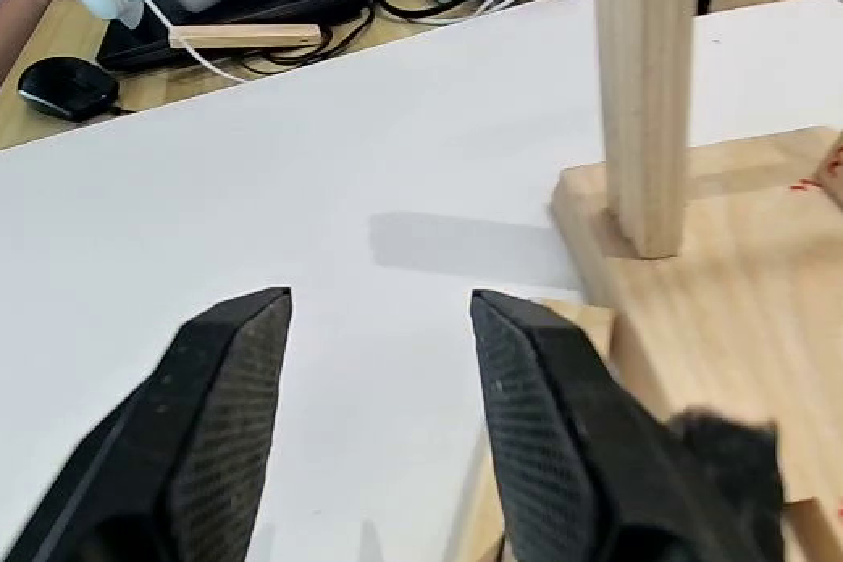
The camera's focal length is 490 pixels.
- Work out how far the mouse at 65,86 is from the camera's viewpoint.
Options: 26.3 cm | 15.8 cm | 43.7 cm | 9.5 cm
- 43.7 cm
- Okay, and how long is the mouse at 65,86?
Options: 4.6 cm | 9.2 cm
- 9.2 cm
